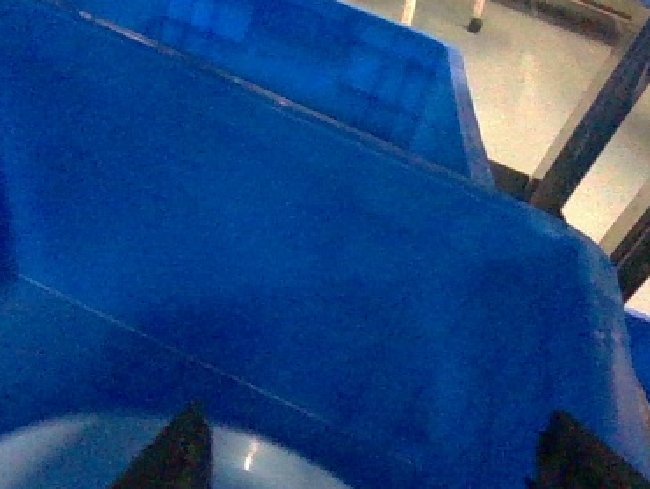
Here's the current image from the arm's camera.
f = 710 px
Q: How much farther away does the spot at (411, 449) sit than the spot at (206, 431)?
A: approx. 28.7 cm
Q: dist the spot at (297, 134) to the spot at (566, 141)?
A: approx. 50.7 cm
Q: Report the depth value at the spot at (297, 134).
A: approx. 33.2 cm
Q: What's nearer the camera in this picture, the spot at (492, 254) or the spot at (566, 141)?
A: the spot at (492, 254)
Q: please estimate depth for the spot at (260, 423)
A: approx. 38.0 cm
Q: Please give distance of the spot at (492, 254) from the spot at (194, 87).
A: approx. 16.0 cm
Q: What distance separates the spot at (194, 87) from the camera?
A: approx. 33.6 cm
